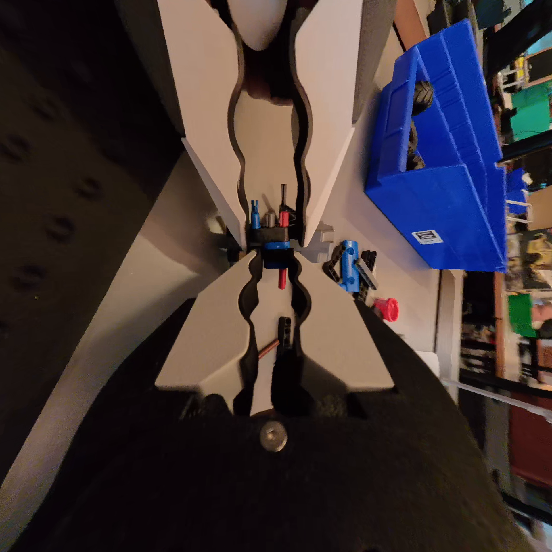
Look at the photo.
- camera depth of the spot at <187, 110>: 9 centimetres
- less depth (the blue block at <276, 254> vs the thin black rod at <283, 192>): the blue block
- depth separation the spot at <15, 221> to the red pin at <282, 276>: 5 centimetres
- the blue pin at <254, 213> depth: 13 centimetres
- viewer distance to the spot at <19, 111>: 9 centimetres
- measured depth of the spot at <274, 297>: 20 centimetres
